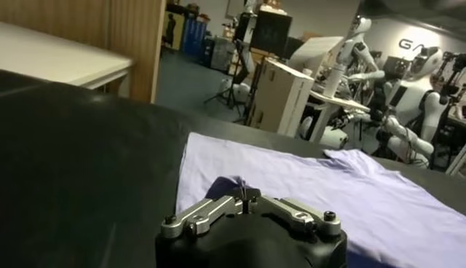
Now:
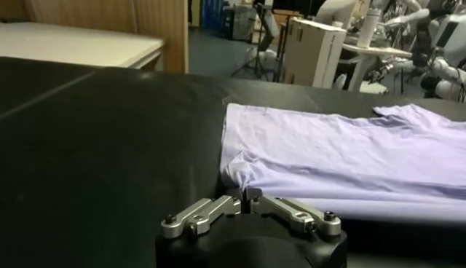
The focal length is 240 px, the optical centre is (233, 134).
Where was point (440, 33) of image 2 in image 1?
[392, 94]
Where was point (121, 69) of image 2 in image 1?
[71, 87]
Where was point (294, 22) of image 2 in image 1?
[268, 63]
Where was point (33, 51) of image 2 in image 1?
out of view
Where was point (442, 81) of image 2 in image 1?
[393, 137]
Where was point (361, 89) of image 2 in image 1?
[324, 134]
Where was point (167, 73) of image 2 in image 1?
[126, 97]
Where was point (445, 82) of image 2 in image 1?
[396, 138]
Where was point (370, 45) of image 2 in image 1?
[335, 96]
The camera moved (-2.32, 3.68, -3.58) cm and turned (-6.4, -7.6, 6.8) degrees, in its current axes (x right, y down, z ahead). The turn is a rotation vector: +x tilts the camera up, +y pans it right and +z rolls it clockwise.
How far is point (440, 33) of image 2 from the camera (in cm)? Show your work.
Match in image 1: (392, 94)
Lens distortion: small
With the camera's turn undone = (392, 94) rotated by (6.4, 7.6, -6.8) degrees = (440, 36)
Disparity in y = 36 − 33 = 3 px, too small to triangulate
Depth by eye ≈ 170.1 cm
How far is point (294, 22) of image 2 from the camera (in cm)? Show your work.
Match in image 1: (268, 63)
Lens distortion: small
With the camera's turn undone = (268, 63) rotated by (6.4, 7.6, -6.8) degrees = (292, 24)
Disparity in x = 292 − 294 = -2 px, too small to triangulate
Depth by eye ≈ 168.1 cm
